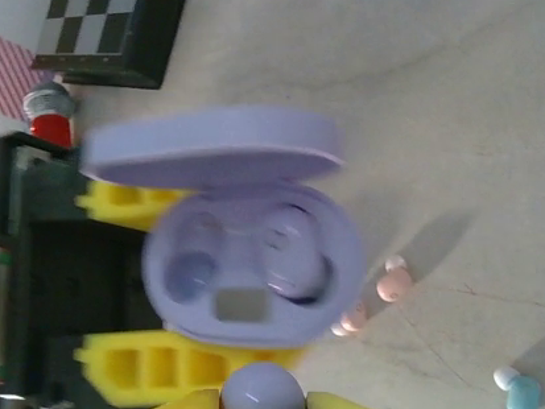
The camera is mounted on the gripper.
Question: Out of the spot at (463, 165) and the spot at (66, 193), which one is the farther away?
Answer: the spot at (463, 165)

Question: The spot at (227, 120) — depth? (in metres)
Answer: 0.098 m

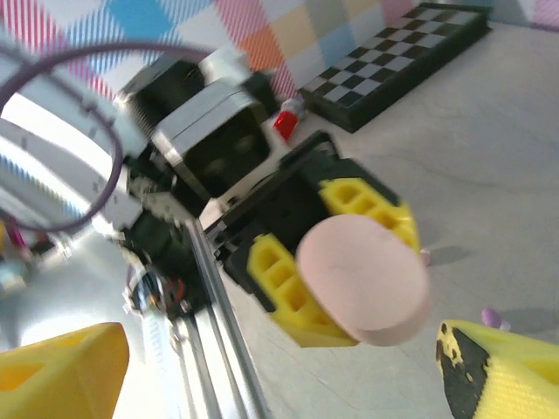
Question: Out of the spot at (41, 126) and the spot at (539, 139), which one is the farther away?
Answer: the spot at (539, 139)

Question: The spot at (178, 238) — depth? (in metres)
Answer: 0.600 m

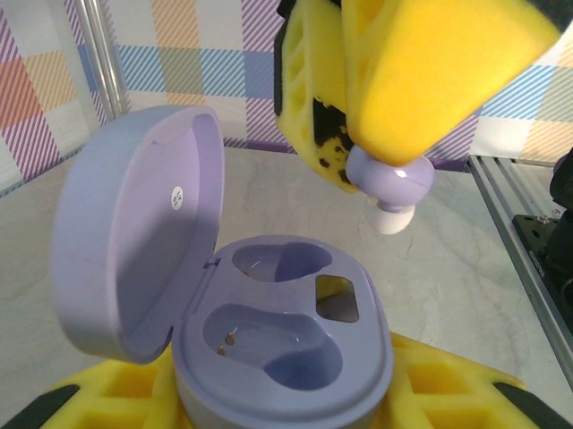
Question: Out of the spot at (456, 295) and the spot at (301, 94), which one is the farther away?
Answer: the spot at (456, 295)

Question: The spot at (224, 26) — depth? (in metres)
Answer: 0.641 m

